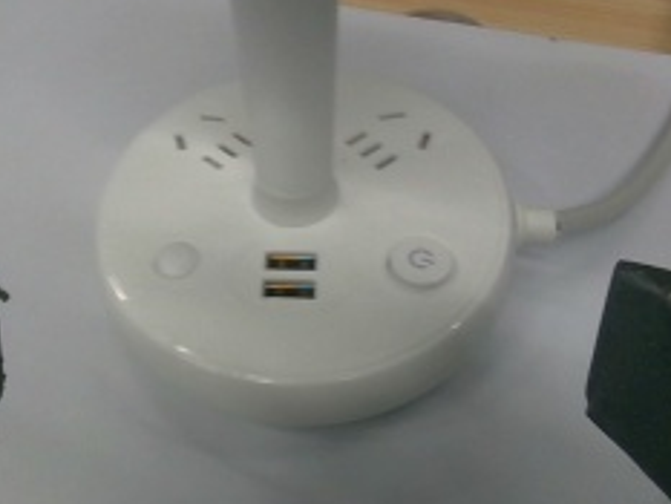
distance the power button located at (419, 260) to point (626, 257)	78 millimeters
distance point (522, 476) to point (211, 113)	135 millimeters
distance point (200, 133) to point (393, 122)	59 millimeters
